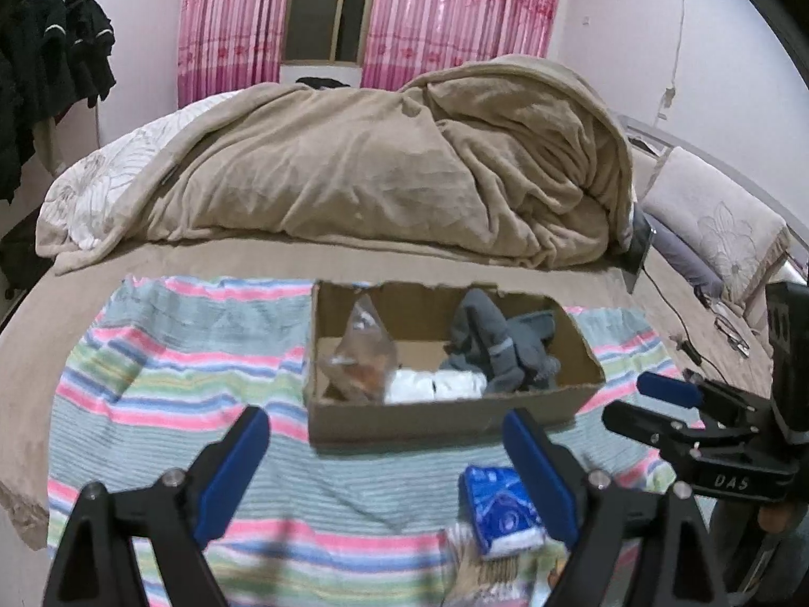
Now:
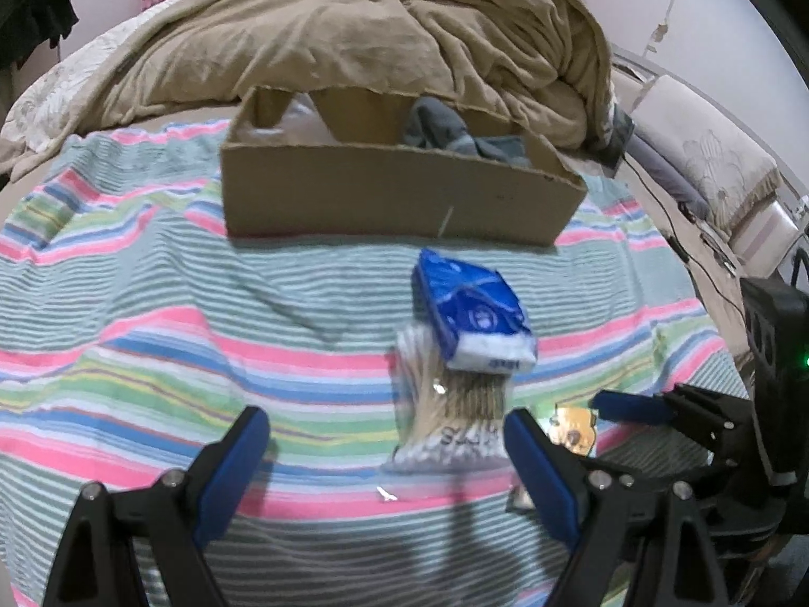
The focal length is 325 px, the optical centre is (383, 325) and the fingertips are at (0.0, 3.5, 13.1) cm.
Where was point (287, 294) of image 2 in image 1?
[367, 502]
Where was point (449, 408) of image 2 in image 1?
[480, 576]
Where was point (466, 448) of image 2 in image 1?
[489, 598]
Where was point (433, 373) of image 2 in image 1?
[471, 557]
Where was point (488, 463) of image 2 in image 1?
[505, 602]
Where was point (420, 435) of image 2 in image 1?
[459, 592]
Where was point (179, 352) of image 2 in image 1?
[296, 554]
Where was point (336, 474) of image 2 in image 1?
out of view
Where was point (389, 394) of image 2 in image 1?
[438, 561]
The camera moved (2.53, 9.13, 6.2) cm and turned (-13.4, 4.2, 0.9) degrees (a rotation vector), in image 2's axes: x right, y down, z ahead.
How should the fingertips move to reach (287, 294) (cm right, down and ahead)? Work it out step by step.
Same point in image 1: (367, 502)
Lens distortion: too large to triangulate
Estimated depth ≈ 17.0 cm
Right of the camera ≈ -5.2 cm
Down from the camera ≈ -1.7 cm
From the fingertips = (right, down, depth) − fingertips = (-5.2, -1.7, 17.0) − (0.0, 3.5, 13.1) = (-5.2, -5.2, 3.9) cm
Would the fingertips close on that exact spot? no
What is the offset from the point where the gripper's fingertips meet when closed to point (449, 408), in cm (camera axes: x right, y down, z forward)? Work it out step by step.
Same point in image 1: (480, 576)
Lens distortion: too large to triangulate
Estimated depth ≈ 14.2 cm
Right of the camera ≈ 3.0 cm
Down from the camera ≈ 3.8 cm
From the fingertips = (right, down, depth) − fingertips = (3.0, 3.8, 14.2) − (0.0, 3.5, 13.1) = (3.0, 0.3, 1.1) cm
Would the fingertips close on that exact spot? maybe
